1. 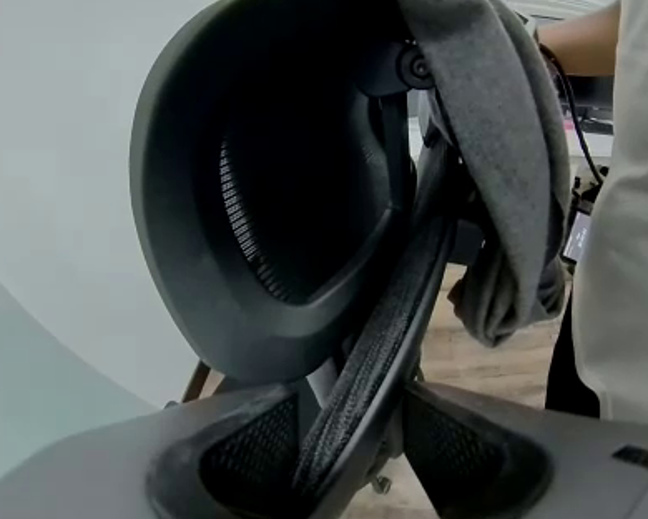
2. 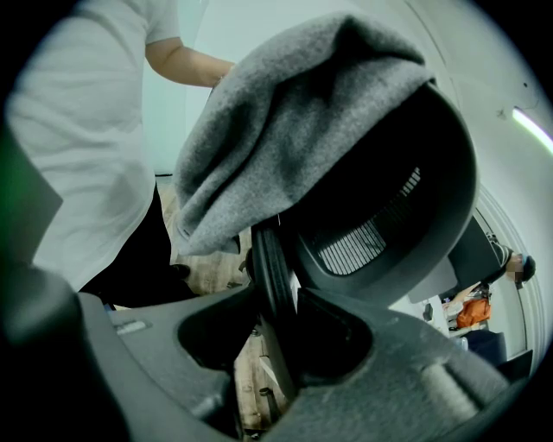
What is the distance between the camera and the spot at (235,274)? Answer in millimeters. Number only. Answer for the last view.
1082
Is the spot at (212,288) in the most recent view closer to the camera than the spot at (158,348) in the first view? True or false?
True.
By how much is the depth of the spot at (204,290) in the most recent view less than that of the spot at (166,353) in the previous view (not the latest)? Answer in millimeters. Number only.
219
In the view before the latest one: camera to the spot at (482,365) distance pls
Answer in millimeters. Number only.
1030
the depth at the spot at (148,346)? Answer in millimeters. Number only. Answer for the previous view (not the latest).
1062
